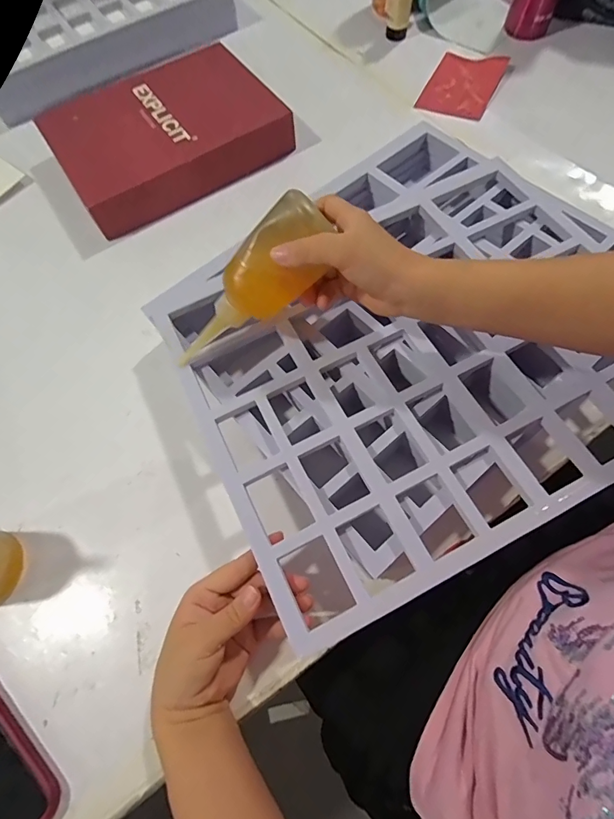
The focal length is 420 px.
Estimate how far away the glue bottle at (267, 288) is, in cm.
35.4
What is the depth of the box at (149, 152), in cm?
58.2
